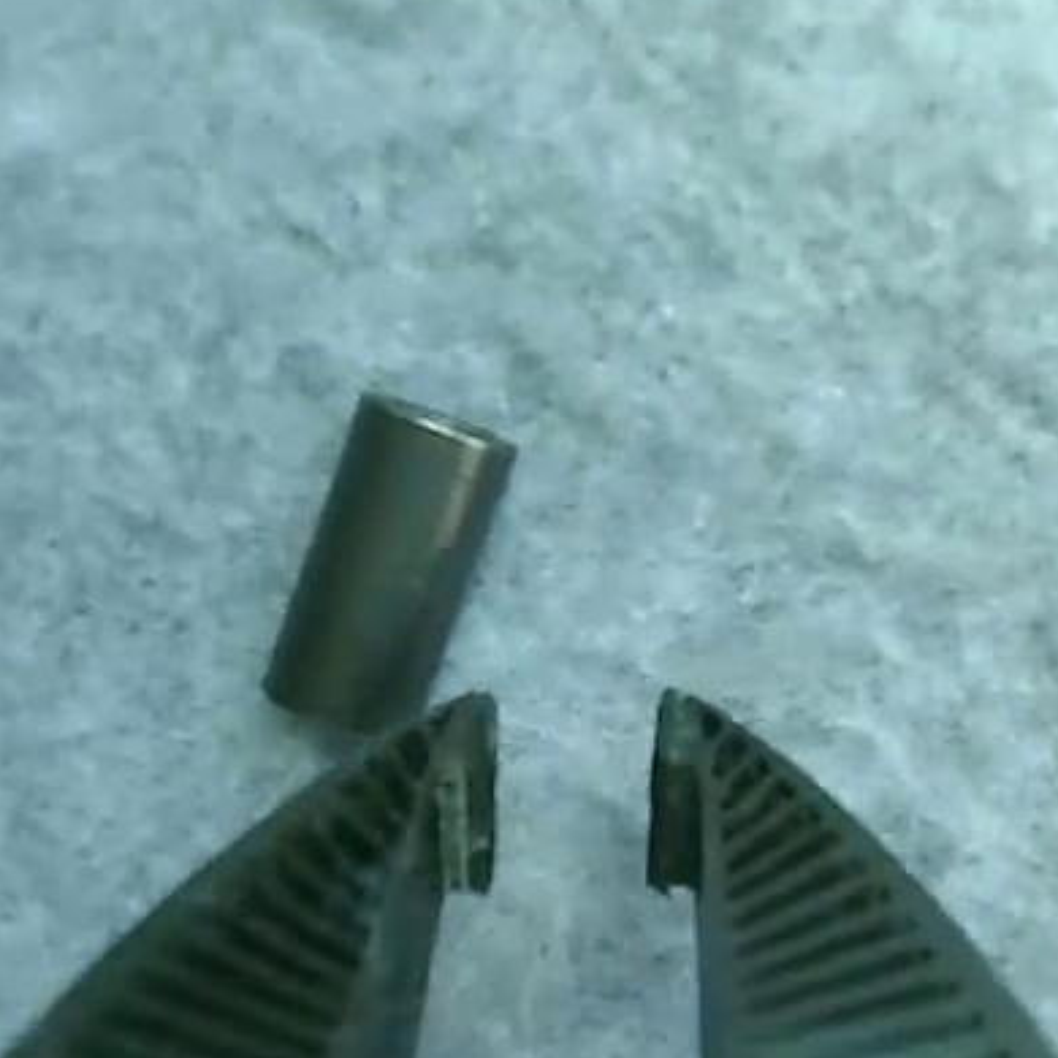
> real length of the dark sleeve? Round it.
3 cm
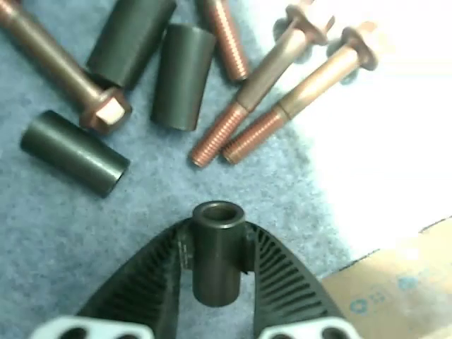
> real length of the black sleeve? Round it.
4 cm
